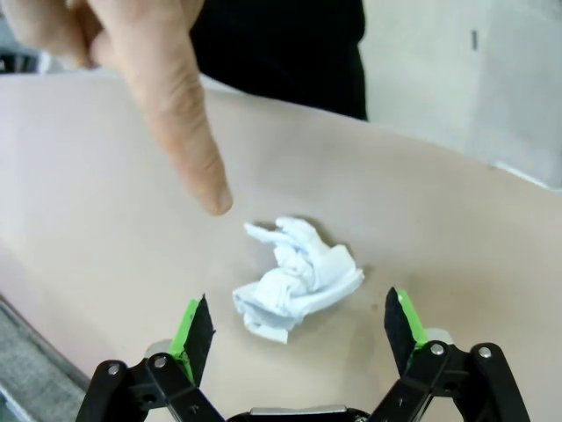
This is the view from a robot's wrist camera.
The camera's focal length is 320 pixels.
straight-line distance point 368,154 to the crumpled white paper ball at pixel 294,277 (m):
0.078
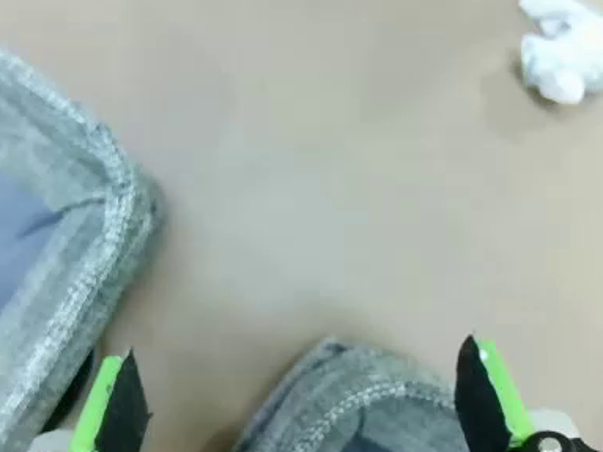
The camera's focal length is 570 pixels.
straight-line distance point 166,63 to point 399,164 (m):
0.117
